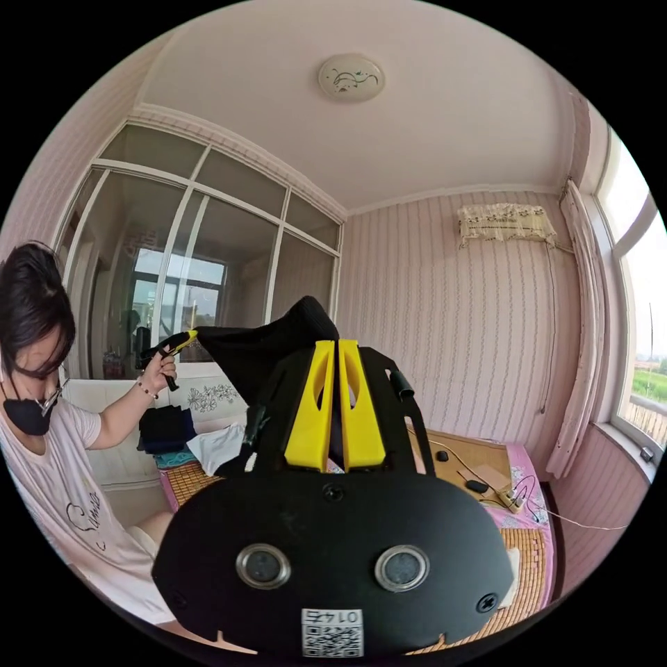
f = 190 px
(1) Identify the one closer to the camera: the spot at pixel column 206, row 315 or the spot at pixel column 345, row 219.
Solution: the spot at pixel column 206, row 315
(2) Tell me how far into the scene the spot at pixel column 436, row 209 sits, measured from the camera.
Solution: 1.80 m
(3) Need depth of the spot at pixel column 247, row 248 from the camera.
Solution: 1.61 m
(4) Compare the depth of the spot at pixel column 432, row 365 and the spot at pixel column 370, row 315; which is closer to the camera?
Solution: the spot at pixel column 432, row 365
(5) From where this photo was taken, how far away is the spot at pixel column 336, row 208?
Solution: 2.34 m
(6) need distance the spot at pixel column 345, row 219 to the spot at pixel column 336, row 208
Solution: 0.27 m
